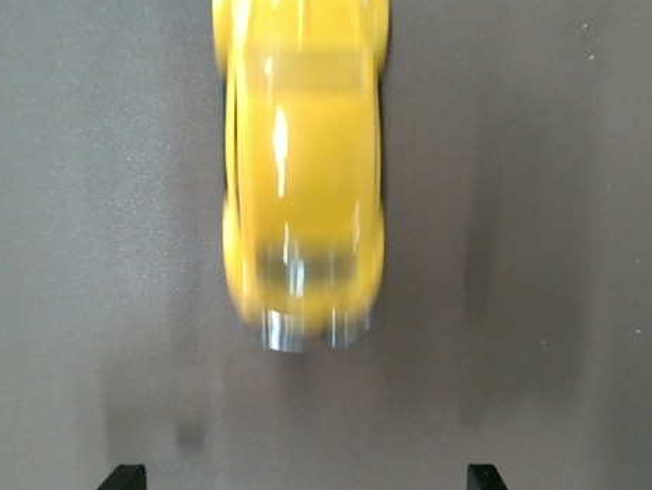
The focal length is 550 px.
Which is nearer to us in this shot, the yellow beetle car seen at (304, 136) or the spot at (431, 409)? The yellow beetle car seen at (304, 136).
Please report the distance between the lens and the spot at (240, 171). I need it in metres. The camera is 0.132 m from the spot at (240, 171).
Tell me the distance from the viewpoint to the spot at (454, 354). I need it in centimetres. It's roughly 18.2 cm from the lens.
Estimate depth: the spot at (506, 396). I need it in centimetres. That's 18.6 cm.
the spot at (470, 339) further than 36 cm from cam No
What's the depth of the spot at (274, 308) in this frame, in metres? Roughly 0.137 m from the viewpoint.
